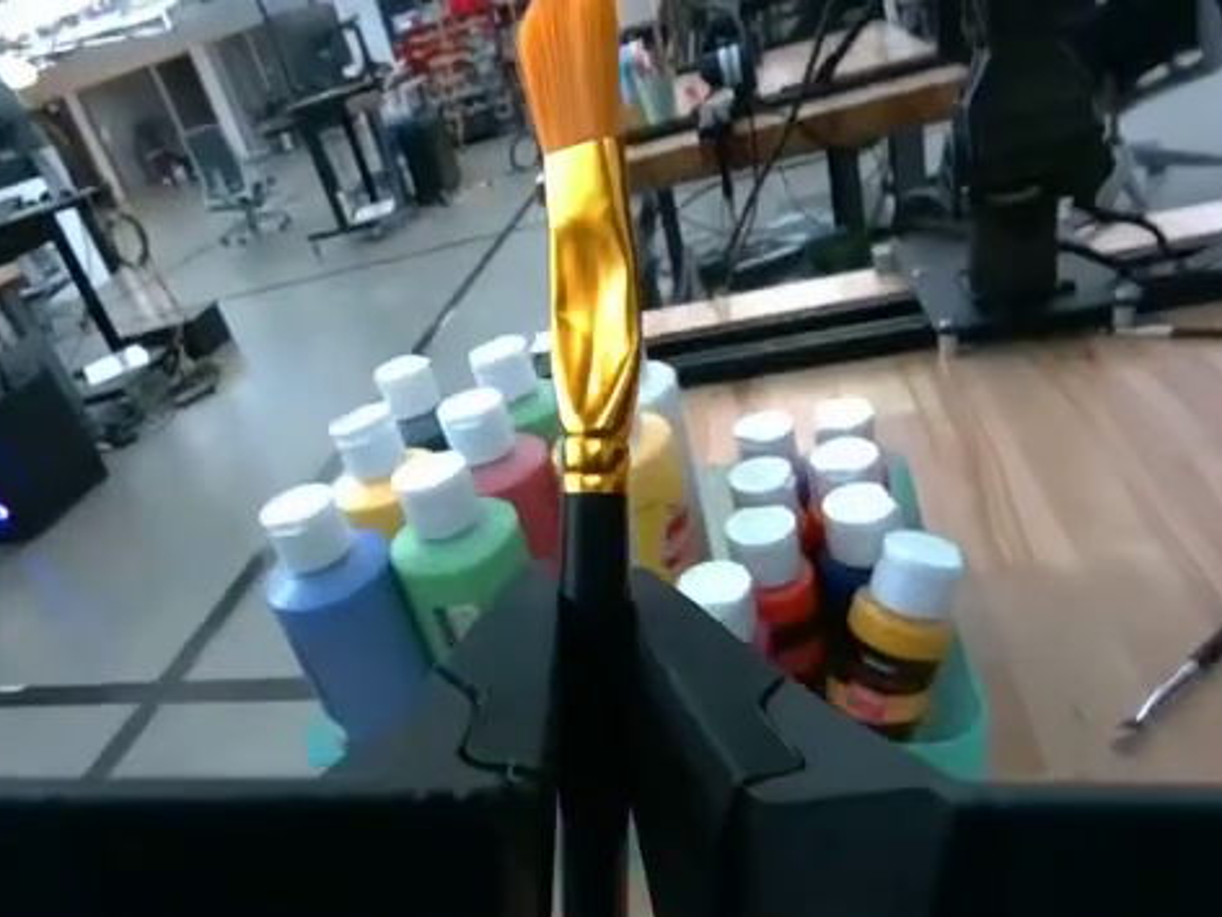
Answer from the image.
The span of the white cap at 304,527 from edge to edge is 2.5 cm.
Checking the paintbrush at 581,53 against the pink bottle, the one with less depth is the paintbrush.
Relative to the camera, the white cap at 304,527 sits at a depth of 29.3 cm.
